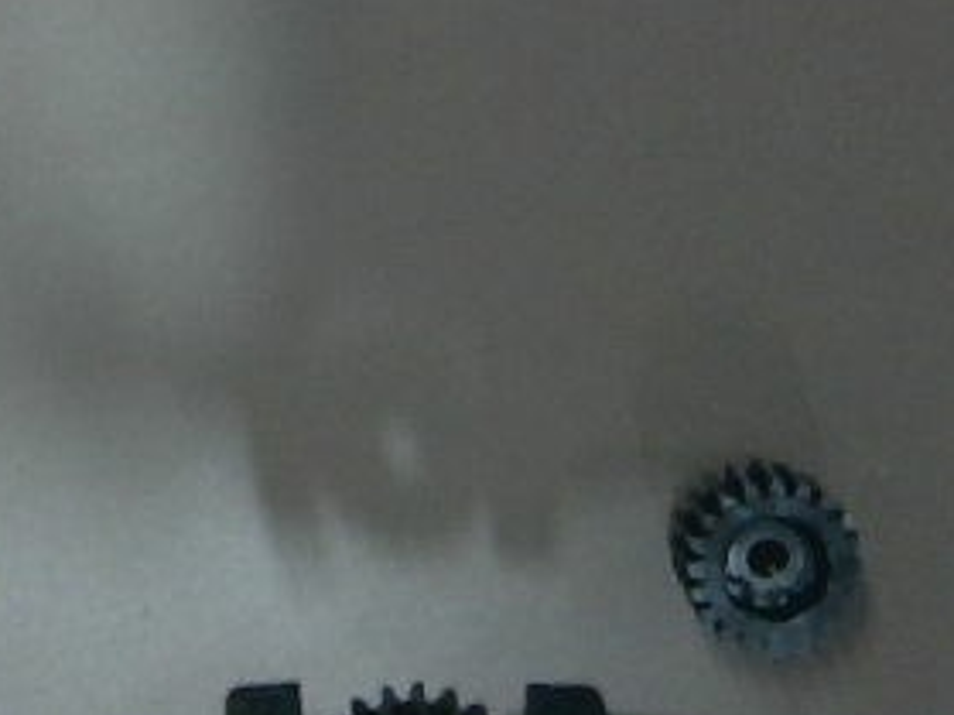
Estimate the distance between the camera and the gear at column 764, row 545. Approx. 0.199 metres.
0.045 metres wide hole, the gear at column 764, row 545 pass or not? Yes.
